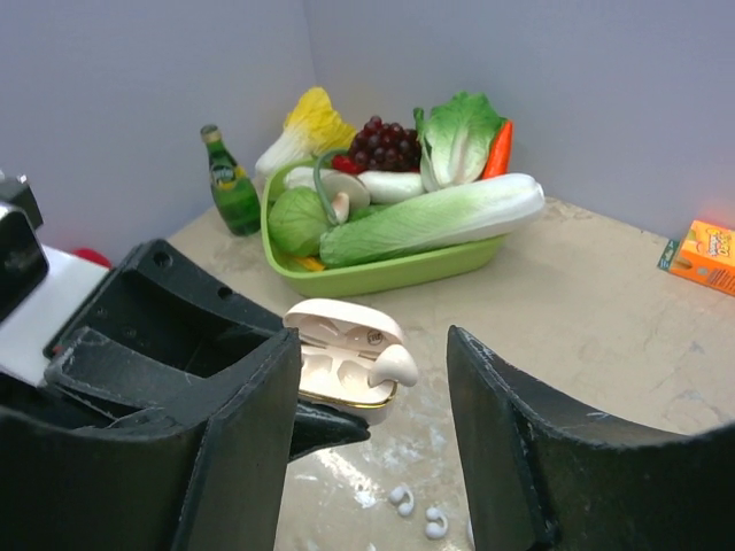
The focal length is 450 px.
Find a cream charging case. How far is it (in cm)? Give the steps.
Position in the image: (356, 358)
Edges: (329, 404), (366, 306)
Apparent span = √((366 - 329)² + (404 - 306)²) = 105 px
True span ≈ 4.2 cm
Depth = focal length · true span / apparent span = 450 · 4.2 / 105 = 18.0 cm
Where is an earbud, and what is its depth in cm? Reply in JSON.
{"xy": [402, 493], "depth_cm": 46.3}
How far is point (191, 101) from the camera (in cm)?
74.6
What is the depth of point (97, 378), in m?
0.165
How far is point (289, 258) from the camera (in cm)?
66.2
